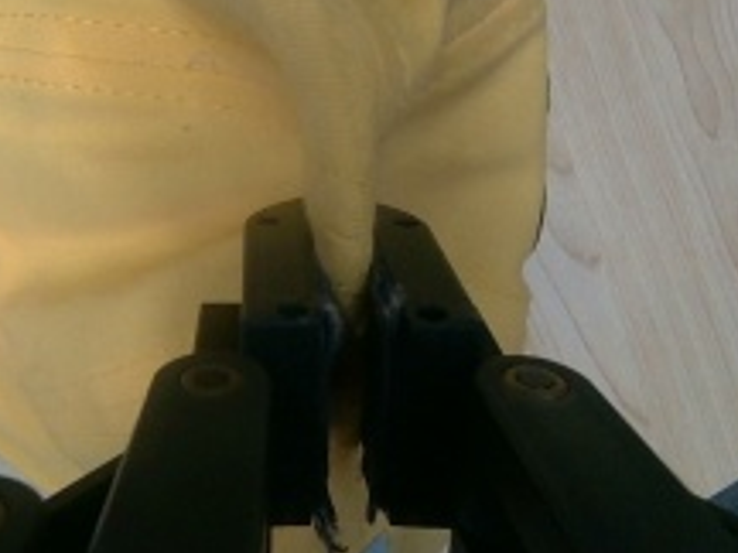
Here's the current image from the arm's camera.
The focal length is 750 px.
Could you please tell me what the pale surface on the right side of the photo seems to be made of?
Light wood or wood-look laminate
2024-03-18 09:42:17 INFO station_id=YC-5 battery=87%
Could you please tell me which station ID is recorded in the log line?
The station ID recorded in the log line is YC-5.
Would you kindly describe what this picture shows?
A black two-fingered gripper is pinching a fold of yellow cloth that lies on a pale wood-grain surface.
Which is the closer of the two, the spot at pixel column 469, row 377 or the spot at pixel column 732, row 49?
The spot at pixel column 469, row 377
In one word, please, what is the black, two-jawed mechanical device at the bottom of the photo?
Gripper
